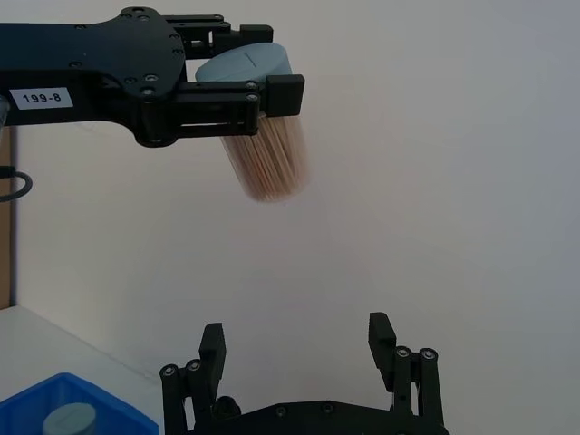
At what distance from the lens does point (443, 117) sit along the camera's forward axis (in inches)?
14.07

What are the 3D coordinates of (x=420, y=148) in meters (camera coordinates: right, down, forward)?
(0.139, -0.073, 0.372)

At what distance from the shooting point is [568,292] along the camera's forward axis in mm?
331

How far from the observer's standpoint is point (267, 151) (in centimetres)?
19.9

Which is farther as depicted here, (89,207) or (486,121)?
(89,207)

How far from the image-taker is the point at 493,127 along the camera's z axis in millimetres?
339

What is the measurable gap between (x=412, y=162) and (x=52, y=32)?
32.4cm

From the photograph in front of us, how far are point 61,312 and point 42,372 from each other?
5.53 inches

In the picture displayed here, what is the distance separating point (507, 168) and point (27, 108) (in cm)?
37.3

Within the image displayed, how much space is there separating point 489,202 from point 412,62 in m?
0.161

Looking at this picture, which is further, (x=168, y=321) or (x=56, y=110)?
(x=168, y=321)

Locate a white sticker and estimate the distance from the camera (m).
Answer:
(39, 99), 0.150 m

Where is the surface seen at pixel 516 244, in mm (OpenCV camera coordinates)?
(222, 26, 345)

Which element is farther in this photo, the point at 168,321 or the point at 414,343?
the point at 168,321

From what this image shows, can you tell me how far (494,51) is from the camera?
327mm

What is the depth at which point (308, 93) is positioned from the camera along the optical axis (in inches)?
16.46

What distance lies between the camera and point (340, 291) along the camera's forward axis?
42.9 centimetres

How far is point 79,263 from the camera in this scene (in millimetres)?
640
